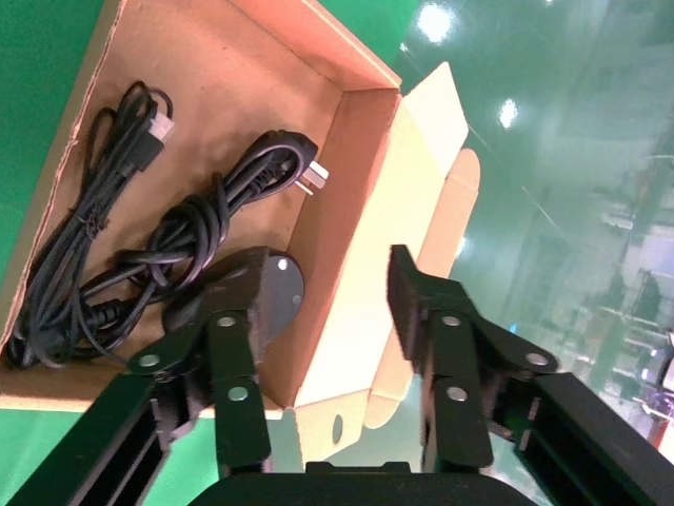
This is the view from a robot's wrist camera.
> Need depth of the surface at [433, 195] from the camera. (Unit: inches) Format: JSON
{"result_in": 18.4}
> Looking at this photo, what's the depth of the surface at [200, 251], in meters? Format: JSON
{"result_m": 0.259}
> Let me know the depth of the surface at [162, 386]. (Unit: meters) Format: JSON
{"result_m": 0.097}
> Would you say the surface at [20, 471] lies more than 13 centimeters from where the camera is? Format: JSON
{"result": true}
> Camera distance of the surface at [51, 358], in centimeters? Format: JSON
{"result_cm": 21.4}
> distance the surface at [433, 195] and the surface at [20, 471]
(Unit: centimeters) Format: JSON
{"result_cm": 39.6}
